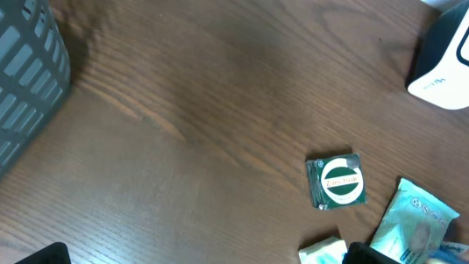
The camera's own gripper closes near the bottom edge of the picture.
**Question:** Give the horizontal offset in the image from the fingertips to the green packet near (x=337, y=187). In cm, please.
**Answer:** right by 16.2

**Question:** Estimate how far from the lens the green packet near (x=337, y=187) is. In cm, please. Just the number.
**Answer:** 34.3

